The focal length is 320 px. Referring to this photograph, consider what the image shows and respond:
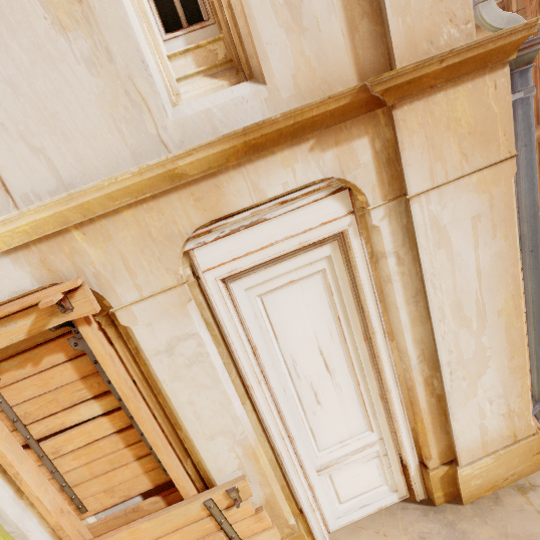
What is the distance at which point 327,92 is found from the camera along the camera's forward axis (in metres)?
2.53

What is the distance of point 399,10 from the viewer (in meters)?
2.34

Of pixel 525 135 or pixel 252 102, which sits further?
pixel 525 135

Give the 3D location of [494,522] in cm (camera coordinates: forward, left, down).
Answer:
(382, -246, 278)

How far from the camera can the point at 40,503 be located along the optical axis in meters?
2.92

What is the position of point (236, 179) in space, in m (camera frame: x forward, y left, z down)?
(2.41, 0.26, -0.70)

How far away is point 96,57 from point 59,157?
0.74 metres

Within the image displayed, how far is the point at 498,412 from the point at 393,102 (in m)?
3.46

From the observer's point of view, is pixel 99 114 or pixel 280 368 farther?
pixel 280 368

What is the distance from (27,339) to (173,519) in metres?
2.27

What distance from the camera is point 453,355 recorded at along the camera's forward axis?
3322 mm

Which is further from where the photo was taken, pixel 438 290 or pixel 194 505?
pixel 194 505

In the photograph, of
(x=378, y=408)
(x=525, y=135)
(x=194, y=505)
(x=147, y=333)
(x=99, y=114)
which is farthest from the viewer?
(x=378, y=408)

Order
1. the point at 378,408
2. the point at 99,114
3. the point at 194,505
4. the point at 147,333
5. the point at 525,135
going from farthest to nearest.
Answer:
the point at 378,408
the point at 194,505
the point at 525,135
the point at 147,333
the point at 99,114

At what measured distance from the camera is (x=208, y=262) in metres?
2.65

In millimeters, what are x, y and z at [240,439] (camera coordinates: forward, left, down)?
(3189, 300, 1644)

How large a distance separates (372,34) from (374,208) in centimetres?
134

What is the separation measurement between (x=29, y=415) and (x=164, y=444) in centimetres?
123

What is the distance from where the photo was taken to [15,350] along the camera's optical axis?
2624 millimetres

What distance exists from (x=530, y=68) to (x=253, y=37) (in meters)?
2.32

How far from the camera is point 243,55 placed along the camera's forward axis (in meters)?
2.41

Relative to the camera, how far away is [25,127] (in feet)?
7.01

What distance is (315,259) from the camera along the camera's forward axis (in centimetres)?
296
